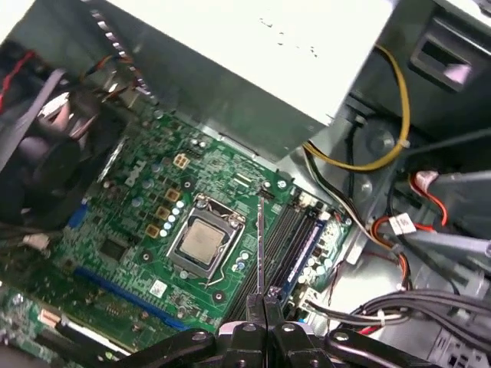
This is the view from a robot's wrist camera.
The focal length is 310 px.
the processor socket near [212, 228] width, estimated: 4.9 centimeters
